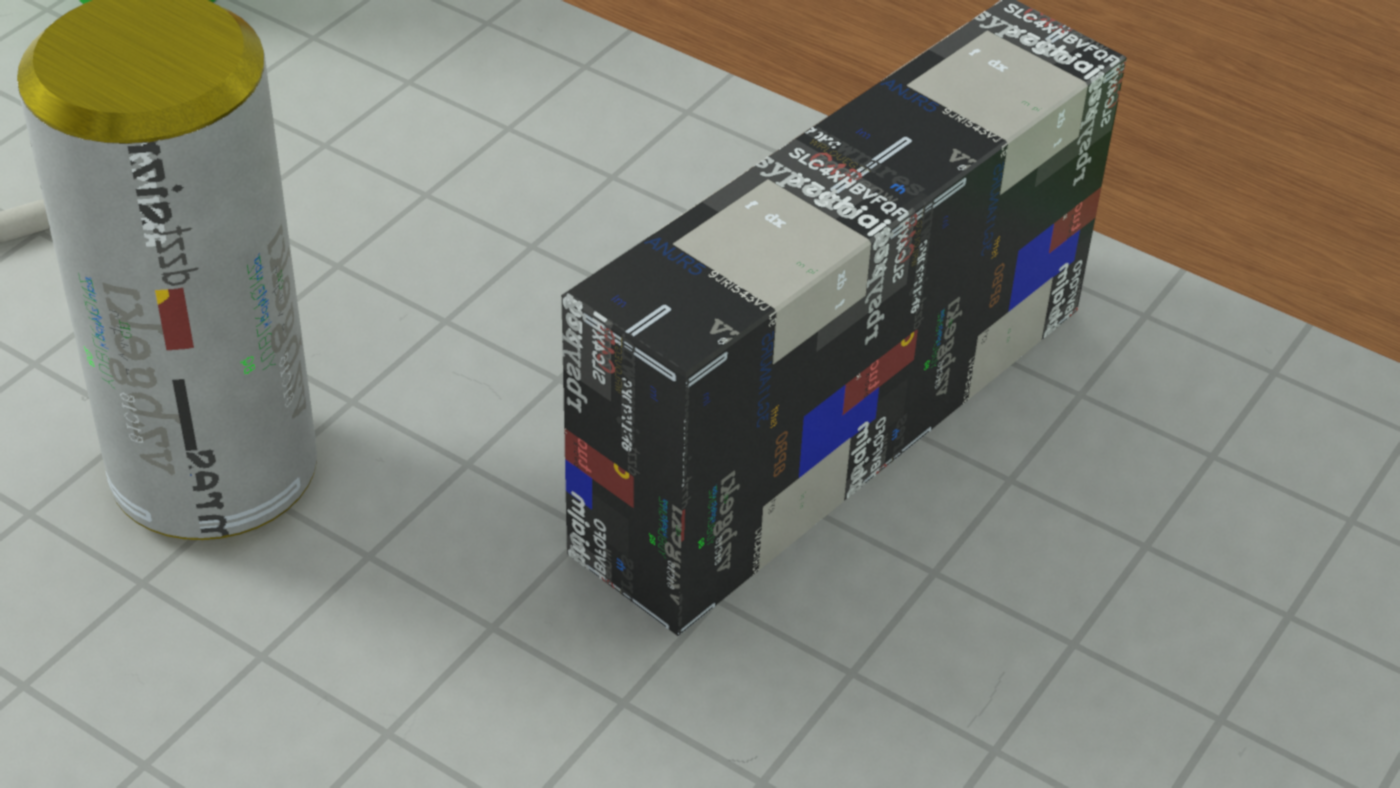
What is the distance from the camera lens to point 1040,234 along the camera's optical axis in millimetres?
591

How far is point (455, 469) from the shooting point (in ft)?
1.930

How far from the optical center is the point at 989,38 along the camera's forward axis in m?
0.579

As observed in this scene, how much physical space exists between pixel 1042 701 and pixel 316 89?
30.8cm

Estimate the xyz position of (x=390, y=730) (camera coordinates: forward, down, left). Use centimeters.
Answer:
(52.8, 7.9, 7.2)

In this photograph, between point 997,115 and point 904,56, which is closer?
point 997,115

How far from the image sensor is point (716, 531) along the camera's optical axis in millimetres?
536

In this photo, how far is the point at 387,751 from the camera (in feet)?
1.718

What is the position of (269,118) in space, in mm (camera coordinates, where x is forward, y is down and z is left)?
(503, -61, 96)

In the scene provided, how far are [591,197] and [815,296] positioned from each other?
0.169 metres

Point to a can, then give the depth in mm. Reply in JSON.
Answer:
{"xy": [174, 259], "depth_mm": 499}

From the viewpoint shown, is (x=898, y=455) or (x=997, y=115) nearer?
(x=997, y=115)

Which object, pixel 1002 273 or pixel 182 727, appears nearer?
pixel 182 727

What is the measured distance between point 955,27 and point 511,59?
1.492 metres

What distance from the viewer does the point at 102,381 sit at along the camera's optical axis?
0.533 meters

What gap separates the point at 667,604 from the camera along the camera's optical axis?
0.545m

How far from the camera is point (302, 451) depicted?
1.860ft

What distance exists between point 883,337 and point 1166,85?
161.9cm
